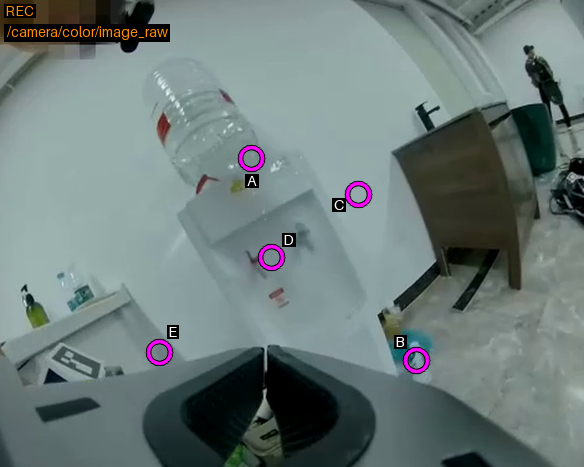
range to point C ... 820 millimetres
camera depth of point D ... 401 millimetres
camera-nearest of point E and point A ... point A
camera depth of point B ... 525 millimetres
